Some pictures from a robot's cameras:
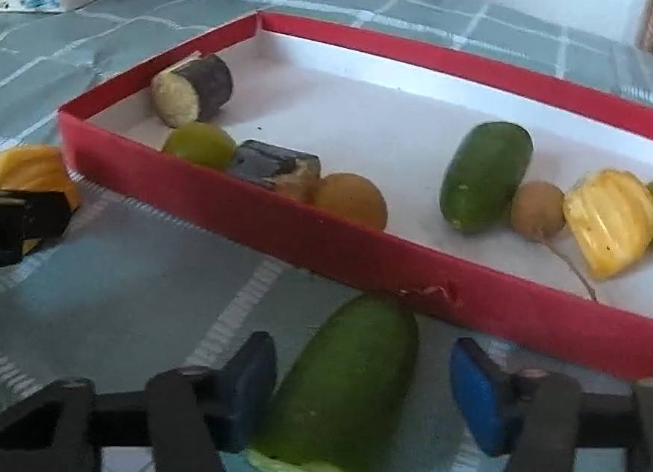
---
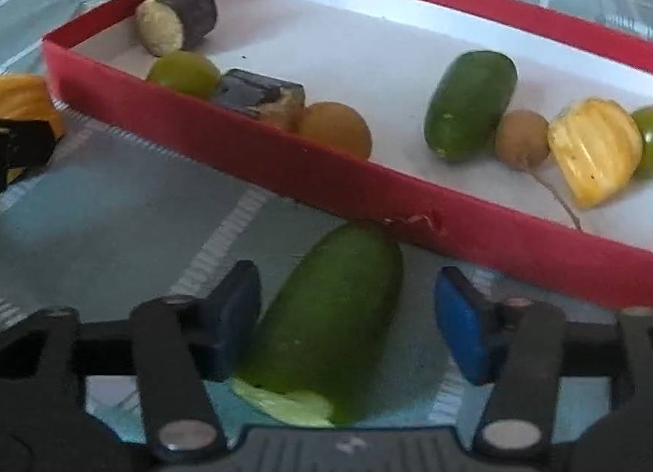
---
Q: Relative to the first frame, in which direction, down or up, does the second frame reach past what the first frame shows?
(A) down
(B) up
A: A
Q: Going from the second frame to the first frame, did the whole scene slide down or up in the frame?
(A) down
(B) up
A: A
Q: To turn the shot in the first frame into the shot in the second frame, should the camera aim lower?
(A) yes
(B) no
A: A
